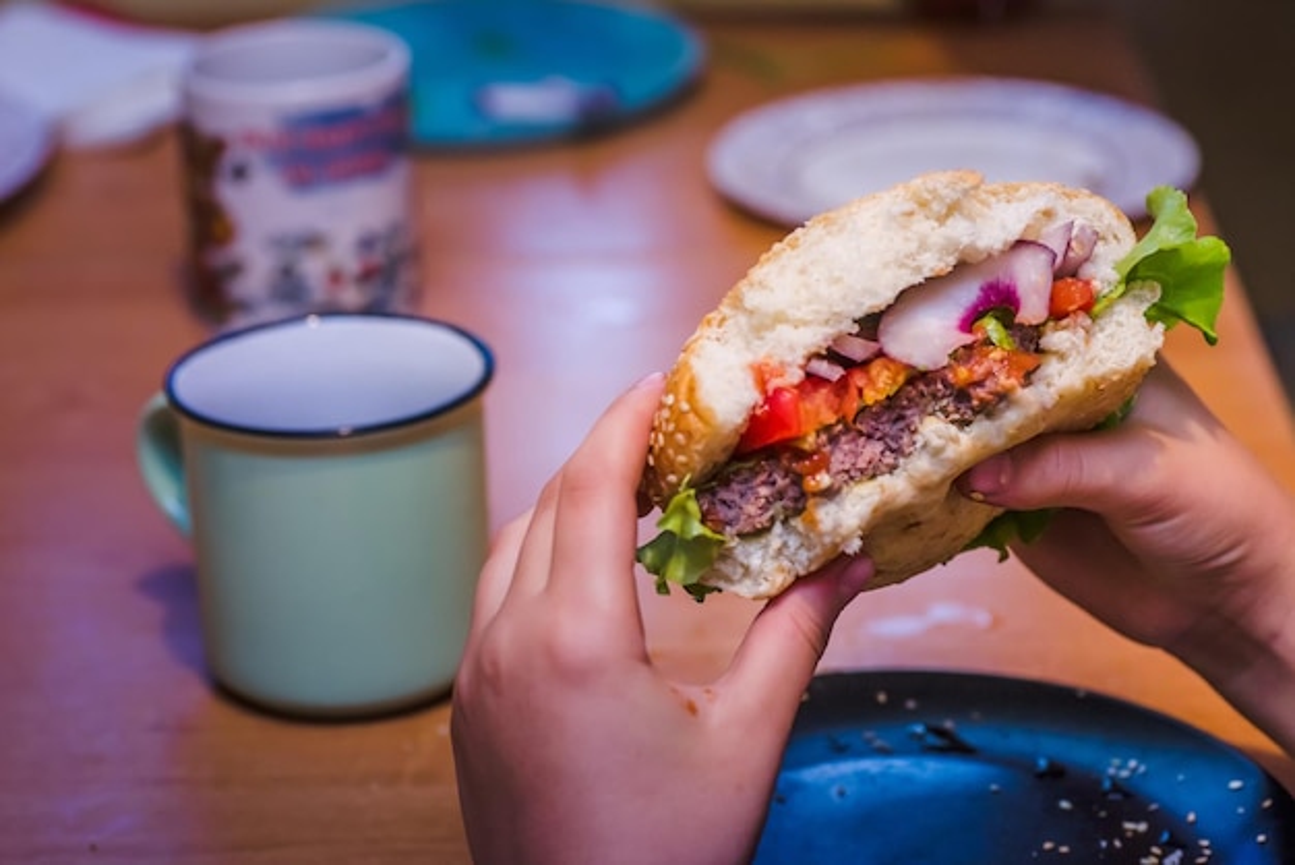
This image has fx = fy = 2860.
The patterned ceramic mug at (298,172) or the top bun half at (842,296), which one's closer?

The top bun half

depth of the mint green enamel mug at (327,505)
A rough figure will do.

0.67m

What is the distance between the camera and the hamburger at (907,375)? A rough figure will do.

0.61m

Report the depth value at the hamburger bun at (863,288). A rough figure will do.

0.60m

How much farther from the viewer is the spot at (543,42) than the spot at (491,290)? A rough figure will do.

0.27m

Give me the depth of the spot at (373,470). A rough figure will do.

0.67m

